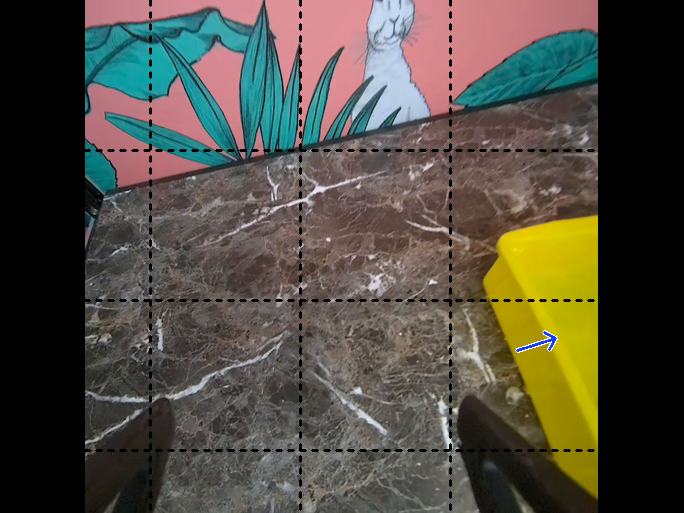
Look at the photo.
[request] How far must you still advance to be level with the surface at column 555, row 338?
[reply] around 10.2 cm
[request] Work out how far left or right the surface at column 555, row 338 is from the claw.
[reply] right: 18.2 cm
